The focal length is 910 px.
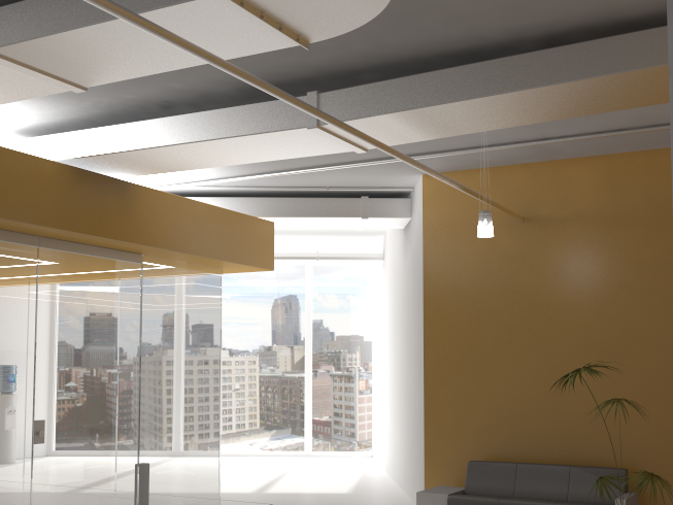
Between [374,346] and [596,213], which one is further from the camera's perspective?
[374,346]

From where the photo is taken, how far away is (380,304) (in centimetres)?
1829

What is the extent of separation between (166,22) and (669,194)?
23.2 feet

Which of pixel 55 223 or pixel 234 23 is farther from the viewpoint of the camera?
pixel 55 223

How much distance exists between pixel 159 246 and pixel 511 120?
4.59 m

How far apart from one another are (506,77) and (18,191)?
4.75 meters

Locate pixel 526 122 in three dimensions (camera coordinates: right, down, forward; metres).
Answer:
(1.67, -1.15, 8.21)

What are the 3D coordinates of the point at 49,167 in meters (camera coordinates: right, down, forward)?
(-2.91, -0.86, 9.25)

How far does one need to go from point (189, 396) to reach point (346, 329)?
859cm

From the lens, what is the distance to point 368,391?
65.6ft

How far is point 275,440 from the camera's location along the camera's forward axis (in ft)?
64.9

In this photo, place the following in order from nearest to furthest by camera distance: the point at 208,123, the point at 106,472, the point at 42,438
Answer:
the point at 208,123, the point at 42,438, the point at 106,472

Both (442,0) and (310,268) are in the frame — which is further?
(310,268)

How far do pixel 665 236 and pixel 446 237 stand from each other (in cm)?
271

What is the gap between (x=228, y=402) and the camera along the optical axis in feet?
65.1

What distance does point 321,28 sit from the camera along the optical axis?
6.12 m

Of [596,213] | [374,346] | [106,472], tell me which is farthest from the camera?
[374,346]

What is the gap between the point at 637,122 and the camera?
9.89 metres

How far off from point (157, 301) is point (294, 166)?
2478 mm

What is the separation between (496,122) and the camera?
26.8 feet

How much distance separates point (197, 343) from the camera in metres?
12.1

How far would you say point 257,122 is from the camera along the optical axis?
27.7 ft

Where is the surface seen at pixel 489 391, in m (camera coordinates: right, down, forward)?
(1.94, 1.77, 11.64)
